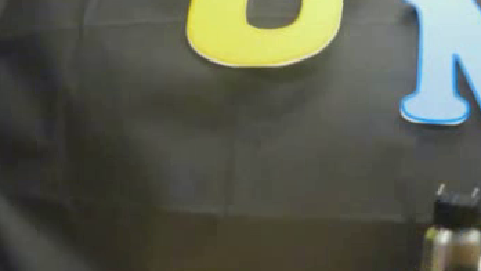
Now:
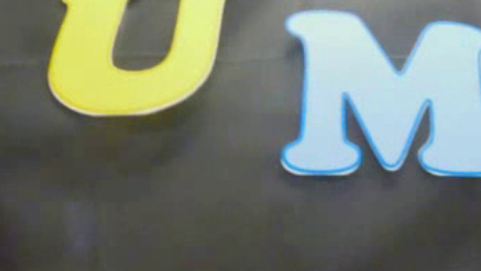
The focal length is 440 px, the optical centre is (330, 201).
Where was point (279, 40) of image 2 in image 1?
[396, 7]
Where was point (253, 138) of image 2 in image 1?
[374, 91]
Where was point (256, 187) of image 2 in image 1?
[376, 133]
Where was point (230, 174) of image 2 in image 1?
[356, 121]
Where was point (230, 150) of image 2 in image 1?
[353, 100]
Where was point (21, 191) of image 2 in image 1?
[160, 133]
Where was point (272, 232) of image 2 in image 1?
[392, 173]
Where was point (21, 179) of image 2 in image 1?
[160, 122]
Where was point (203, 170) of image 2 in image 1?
[333, 117]
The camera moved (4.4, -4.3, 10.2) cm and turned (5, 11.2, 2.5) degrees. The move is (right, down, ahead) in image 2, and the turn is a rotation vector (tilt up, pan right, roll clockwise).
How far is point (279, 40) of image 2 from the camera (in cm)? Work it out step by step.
In image 1: (396, 7)
Lens distortion: too large to triangulate
Depth ≈ 69.2 cm
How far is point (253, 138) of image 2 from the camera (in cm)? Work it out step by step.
In image 1: (374, 91)
Lens distortion: too large to triangulate
Depth ≈ 66.0 cm
